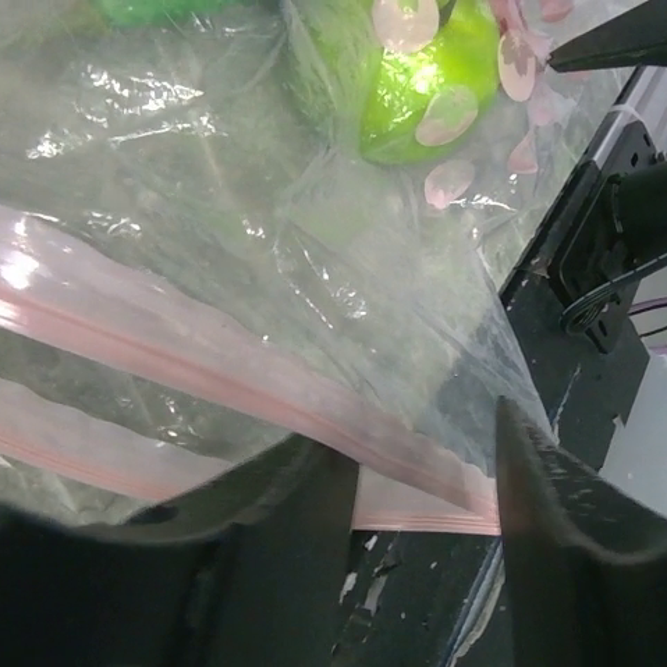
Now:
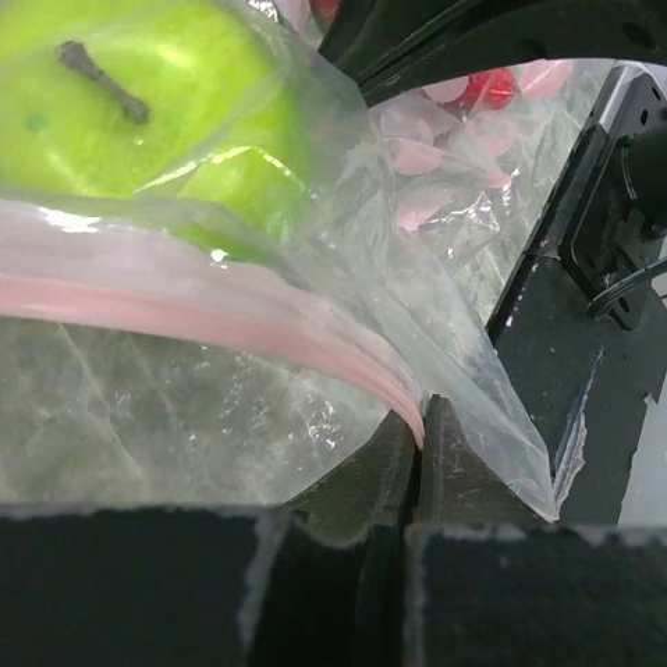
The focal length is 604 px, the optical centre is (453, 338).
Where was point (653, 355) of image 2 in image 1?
[625, 380]
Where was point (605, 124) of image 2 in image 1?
[598, 161]
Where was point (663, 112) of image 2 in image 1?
[651, 157]
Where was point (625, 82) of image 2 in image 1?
[620, 126]
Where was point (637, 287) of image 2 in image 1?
[615, 314]
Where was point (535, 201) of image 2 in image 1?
[530, 221]
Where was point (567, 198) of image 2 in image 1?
[559, 223]
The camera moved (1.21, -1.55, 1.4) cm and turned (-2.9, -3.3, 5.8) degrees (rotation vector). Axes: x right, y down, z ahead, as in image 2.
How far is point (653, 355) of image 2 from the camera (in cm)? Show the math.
Match in image 1: (625, 380)
Lens distortion: small
With the camera's turn undone = (625, 380) rotated by (2.9, 3.3, -5.8) degrees = (665, 330)
Shift in y = 330 − 355 = -25 px
Pixels from centre = 330 − 338 = -8 px
Depth = (focal length × move down − pixels from centre × move ahead) / shift = (604 × (-1.55) − (-8) × 1.4) / (-25) = (-936.2 − (-11.2)) / (-25) = -925 / (-25) = 37.0 cm
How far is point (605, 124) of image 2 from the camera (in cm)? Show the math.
Match in image 1: (598, 161)
Lens distortion: small
With the camera's turn undone = (598, 161) rotated by (2.9, 3.3, -5.8) degrees = (617, 108)
Shift in y = 108 − 124 = -16 px
Pixels from centre = 108 − 338 = -230 px
Depth = (focal length × move down − pixels from centre × move ahead) / shift = (604 × (-1.55) − (-230) × 1.4) / (-16) = (-936.2 − (-322)) / (-16) = -614.2 / (-16) = 38.4 cm
